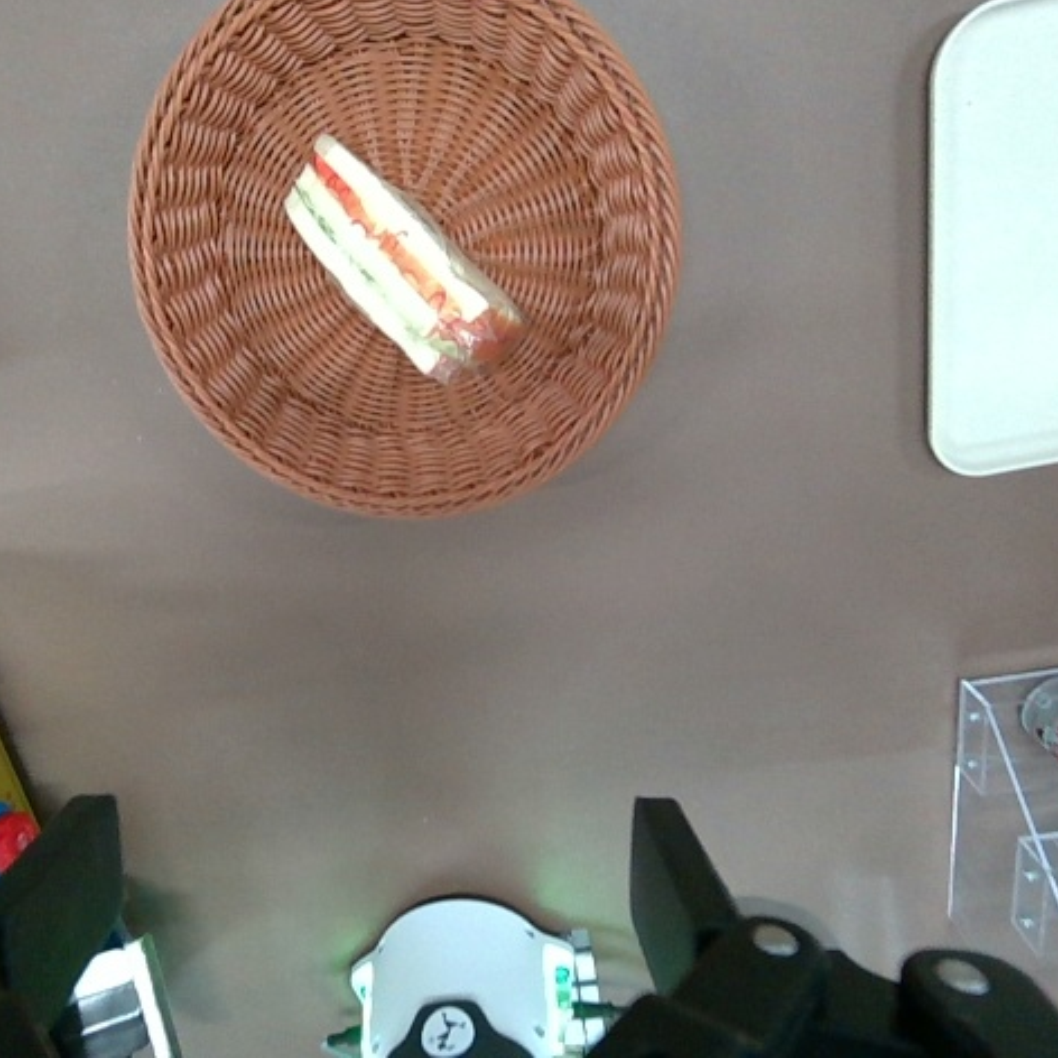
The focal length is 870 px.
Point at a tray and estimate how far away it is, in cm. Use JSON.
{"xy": [1034, 229], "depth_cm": 49.8}
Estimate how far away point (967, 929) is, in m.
0.71
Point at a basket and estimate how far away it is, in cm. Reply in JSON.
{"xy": [240, 364], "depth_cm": 52.2}
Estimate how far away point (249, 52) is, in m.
0.44
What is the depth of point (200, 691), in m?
0.64
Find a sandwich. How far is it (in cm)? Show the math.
Location: (397, 261)
Edge pixels: (352, 301), (428, 222)
Apparent size = √((428 - 352)² + (301 - 222)²) = 110 px
Physical size ≈ 5.4 cm
Depth = focal length · physical size / apparent size = 870 · 5.4 / 110 = 42.7 cm
